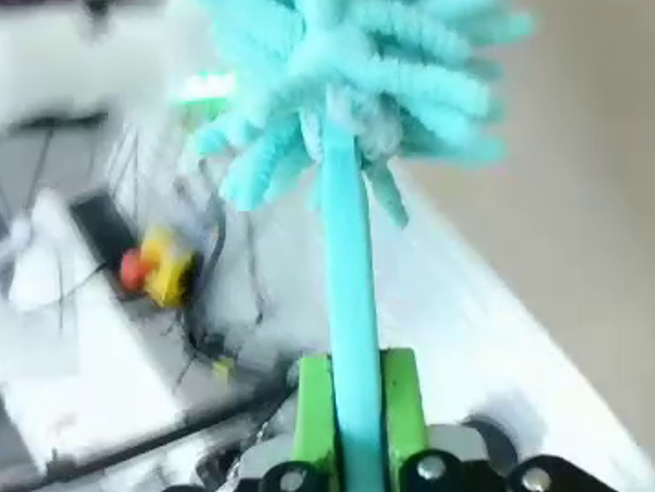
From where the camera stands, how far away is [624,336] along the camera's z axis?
428 mm

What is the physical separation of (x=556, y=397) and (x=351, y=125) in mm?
450

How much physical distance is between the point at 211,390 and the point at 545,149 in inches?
24.07

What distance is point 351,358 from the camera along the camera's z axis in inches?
5.13

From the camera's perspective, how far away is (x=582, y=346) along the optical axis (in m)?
0.454

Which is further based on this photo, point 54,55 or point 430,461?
point 54,55

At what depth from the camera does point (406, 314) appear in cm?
63.6

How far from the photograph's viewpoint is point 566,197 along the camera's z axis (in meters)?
0.449

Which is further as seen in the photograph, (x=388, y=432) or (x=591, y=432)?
(x=591, y=432)

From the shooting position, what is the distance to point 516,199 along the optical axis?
480mm

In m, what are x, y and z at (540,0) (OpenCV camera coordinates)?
(0.150, -0.171, 0.432)

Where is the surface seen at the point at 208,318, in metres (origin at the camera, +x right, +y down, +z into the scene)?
(-0.165, 0.101, 0.913)

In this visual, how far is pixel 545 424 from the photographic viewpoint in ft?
1.741

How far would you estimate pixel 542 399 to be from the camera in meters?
0.534

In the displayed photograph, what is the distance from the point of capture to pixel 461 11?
14.7 centimetres

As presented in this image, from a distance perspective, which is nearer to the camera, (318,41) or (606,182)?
(318,41)

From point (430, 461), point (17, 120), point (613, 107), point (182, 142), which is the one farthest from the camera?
point (182, 142)

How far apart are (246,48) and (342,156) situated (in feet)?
0.115

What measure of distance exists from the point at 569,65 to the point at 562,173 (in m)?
0.076

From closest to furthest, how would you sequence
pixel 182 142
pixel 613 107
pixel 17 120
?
pixel 613 107 < pixel 17 120 < pixel 182 142

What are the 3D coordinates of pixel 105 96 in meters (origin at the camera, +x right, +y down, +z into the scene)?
(-0.234, -0.155, 0.665)

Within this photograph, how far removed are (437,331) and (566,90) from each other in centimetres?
26.5

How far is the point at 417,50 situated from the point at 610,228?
0.332 m
